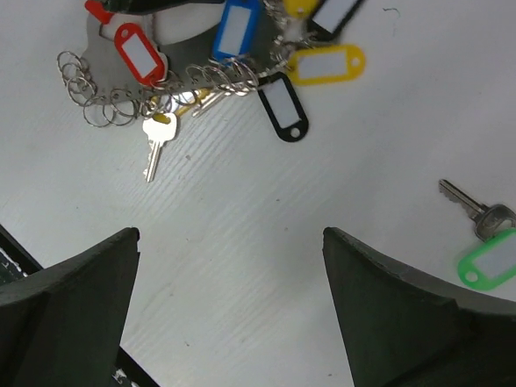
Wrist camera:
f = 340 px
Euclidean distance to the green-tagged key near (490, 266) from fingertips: 163 millimeters
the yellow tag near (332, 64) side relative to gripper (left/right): Right
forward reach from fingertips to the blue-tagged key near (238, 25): 142 millimeters
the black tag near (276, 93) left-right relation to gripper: Right
